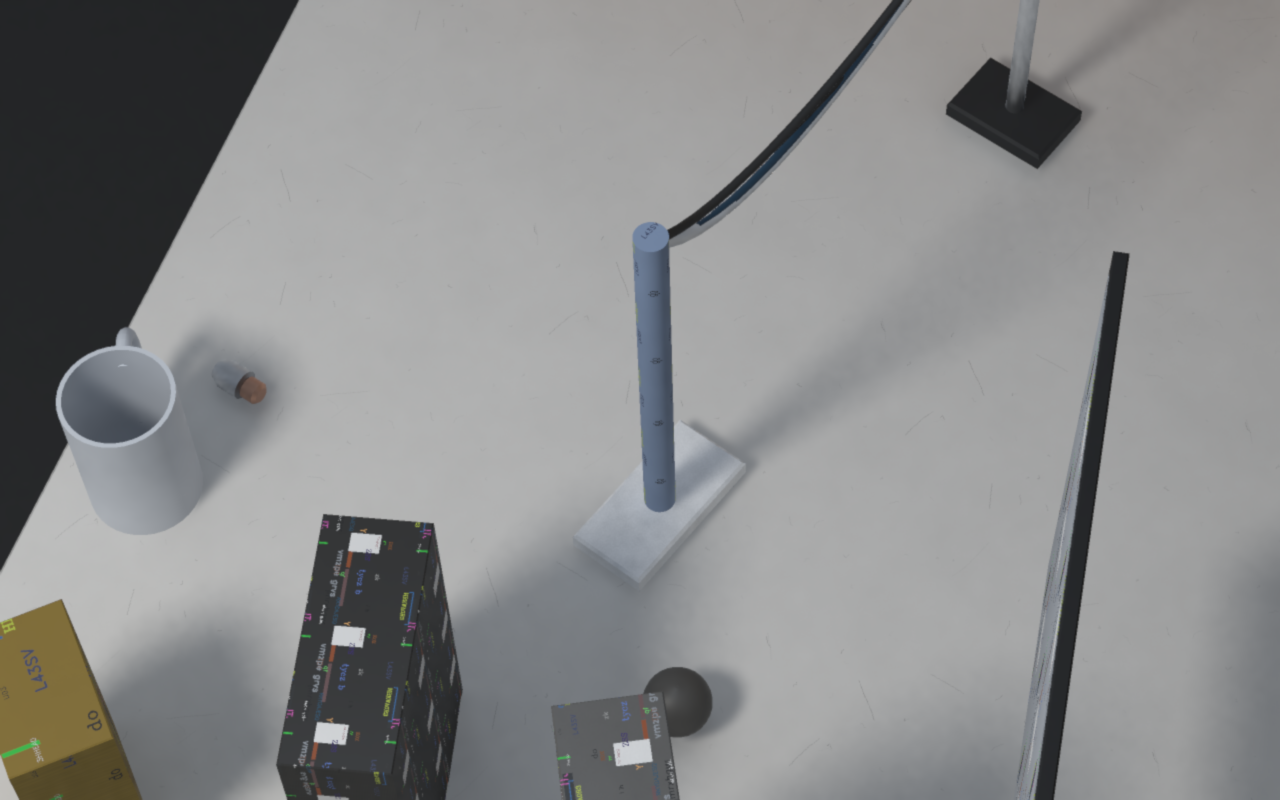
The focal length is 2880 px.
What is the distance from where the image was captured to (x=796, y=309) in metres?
1.922

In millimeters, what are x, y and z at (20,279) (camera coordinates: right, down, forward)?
(-578, -112, 2693)

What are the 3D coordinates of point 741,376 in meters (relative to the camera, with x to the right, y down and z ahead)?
(0.067, -0.015, 1.896)

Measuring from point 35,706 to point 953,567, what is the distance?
580mm

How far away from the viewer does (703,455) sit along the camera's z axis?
1848 mm

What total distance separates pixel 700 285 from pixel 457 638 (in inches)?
11.98

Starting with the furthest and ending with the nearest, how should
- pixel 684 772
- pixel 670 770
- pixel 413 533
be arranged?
pixel 684 772 > pixel 413 533 > pixel 670 770

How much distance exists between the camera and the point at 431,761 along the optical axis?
5.467ft

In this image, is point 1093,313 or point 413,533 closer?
point 413,533

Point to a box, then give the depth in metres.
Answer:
(373, 669), 1.553 metres

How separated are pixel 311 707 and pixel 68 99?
1392 millimetres

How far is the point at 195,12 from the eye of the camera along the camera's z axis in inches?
112.38

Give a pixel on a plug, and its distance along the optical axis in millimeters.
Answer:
(238, 381), 1879 millimeters

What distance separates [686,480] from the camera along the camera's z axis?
1838 mm

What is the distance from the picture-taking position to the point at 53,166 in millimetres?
2760

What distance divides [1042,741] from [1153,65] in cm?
86.9

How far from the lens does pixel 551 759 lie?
175.6cm

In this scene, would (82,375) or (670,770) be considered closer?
(670,770)

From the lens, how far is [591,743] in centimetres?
145.6
